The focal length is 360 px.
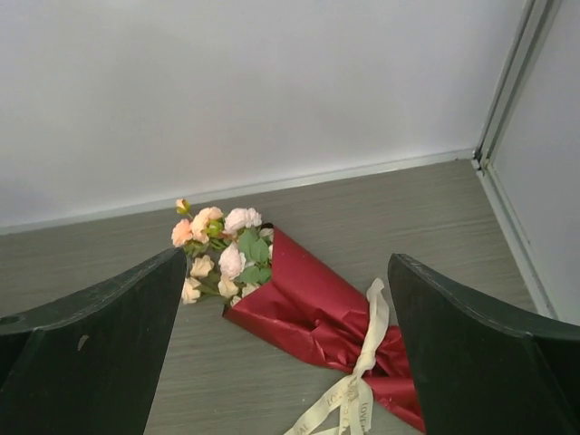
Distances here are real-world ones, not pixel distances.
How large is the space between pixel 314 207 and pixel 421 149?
25.6 cm

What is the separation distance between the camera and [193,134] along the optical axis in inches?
26.55

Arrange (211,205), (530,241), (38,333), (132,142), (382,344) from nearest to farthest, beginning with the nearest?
1. (38,333)
2. (382,344)
3. (530,241)
4. (132,142)
5. (211,205)

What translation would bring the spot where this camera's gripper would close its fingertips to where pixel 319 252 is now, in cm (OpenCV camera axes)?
(5.6, 4.8, 52.1)

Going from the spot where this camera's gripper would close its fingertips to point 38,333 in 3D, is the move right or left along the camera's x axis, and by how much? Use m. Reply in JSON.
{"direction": "left", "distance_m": 0.043}

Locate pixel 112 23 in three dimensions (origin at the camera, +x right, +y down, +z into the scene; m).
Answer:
(-0.254, -0.276, 0.500)

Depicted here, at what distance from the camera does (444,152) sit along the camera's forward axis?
74.1cm

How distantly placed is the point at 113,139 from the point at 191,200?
0.680 feet

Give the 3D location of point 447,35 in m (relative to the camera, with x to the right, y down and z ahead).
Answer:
(0.239, -0.278, 0.539)

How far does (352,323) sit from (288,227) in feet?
0.823

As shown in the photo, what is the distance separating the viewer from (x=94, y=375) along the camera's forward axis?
0.270 ft

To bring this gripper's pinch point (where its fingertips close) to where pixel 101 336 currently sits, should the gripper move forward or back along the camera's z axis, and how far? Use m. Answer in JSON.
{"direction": "back", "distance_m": 0.064}

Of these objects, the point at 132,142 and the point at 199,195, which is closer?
the point at 132,142

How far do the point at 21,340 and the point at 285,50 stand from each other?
562 mm

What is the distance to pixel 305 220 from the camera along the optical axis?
71.5 centimetres

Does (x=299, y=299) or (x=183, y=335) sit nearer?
(x=299, y=299)

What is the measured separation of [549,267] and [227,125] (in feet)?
1.991

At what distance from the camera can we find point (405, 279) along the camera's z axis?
128mm

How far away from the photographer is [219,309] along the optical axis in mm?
646

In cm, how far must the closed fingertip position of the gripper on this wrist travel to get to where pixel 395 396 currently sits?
40.5

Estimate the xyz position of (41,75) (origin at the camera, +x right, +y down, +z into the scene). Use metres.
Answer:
(-0.398, -0.225, 0.558)

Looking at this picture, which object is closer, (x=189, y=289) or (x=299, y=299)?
(x=299, y=299)

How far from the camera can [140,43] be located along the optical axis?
0.526m

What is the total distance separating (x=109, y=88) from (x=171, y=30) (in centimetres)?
15.8

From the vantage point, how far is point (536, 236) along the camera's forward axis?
60.3cm

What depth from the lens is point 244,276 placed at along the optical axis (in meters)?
0.590

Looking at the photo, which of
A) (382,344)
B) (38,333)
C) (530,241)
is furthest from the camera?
(530,241)
